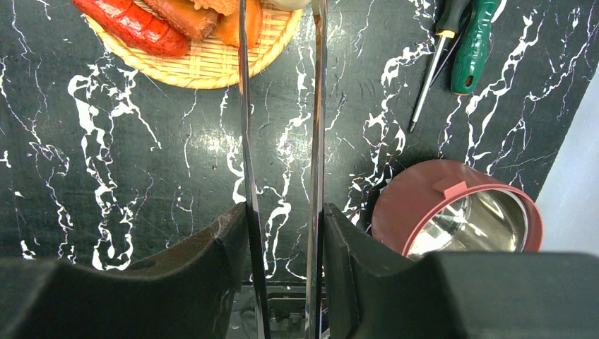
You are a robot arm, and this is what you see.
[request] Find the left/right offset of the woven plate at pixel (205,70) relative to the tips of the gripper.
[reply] About 0.071 m to the left.
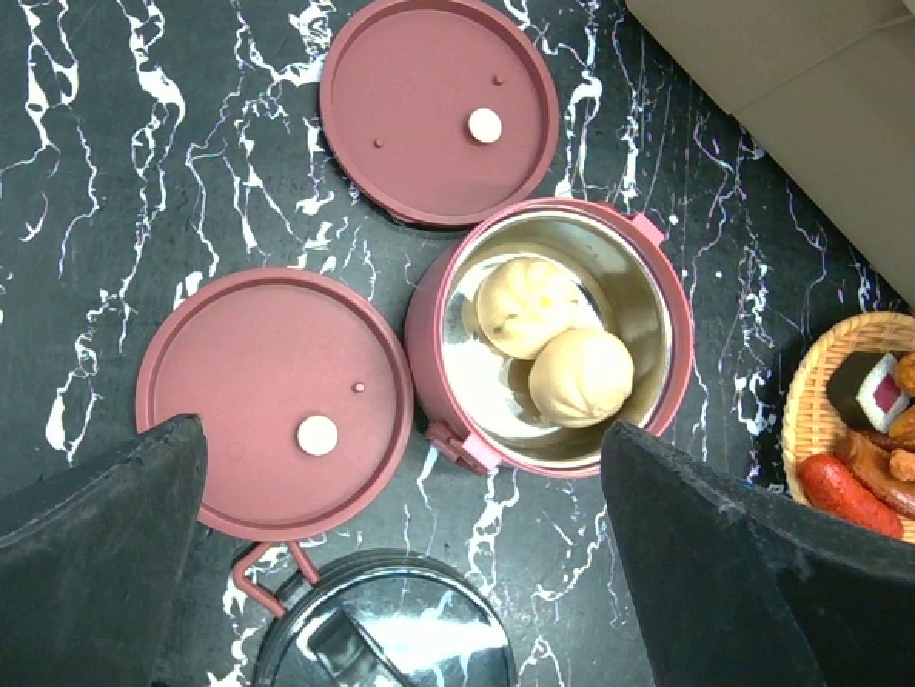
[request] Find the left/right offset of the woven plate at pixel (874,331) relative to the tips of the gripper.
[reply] About 0.317 m to the right.
